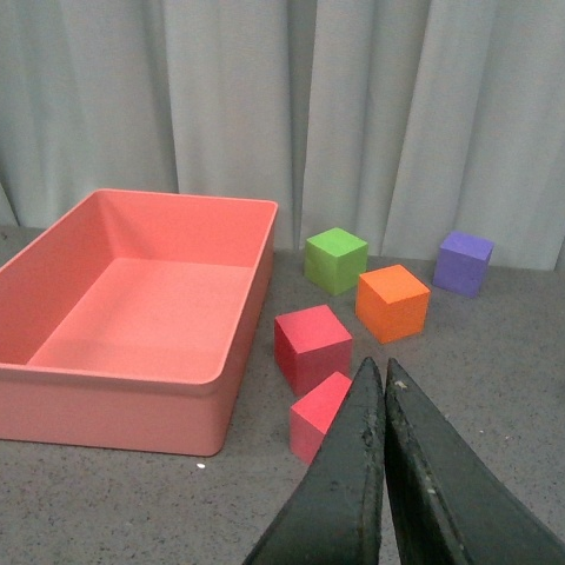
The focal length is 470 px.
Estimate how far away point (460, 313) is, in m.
0.61
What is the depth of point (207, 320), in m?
0.56
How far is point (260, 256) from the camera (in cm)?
50.9
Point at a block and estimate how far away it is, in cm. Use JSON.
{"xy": [392, 299], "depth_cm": 51.7}
